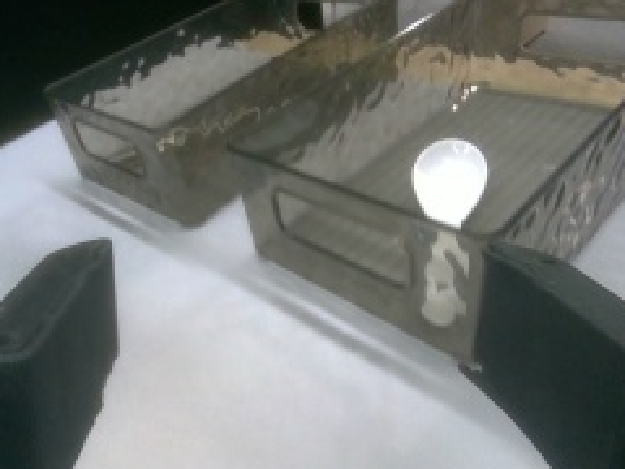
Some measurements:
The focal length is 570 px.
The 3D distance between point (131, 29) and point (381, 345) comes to 91.3 cm.
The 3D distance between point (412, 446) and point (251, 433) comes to 6.9 cm.
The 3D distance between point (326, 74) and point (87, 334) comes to 37.9 cm.
